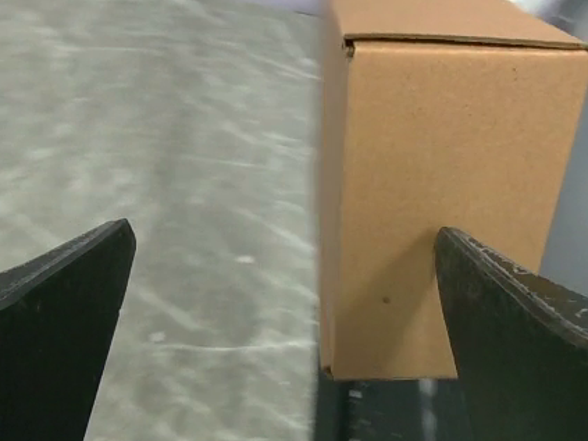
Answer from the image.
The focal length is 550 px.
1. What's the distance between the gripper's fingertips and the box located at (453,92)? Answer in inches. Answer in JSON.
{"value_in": 2.3}
